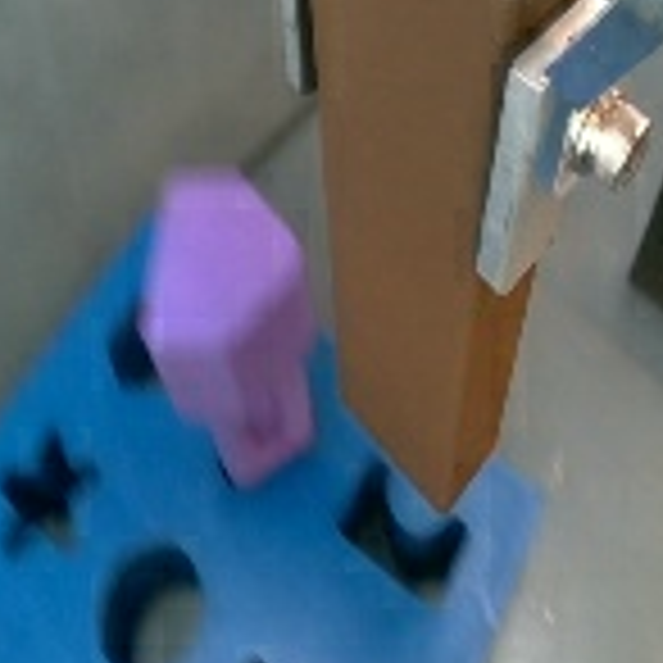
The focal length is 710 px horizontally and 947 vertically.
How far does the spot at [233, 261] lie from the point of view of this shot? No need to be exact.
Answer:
10 inches
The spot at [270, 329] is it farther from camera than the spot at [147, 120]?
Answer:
No
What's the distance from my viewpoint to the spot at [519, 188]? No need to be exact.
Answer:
5 inches
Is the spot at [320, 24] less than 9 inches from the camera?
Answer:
Yes
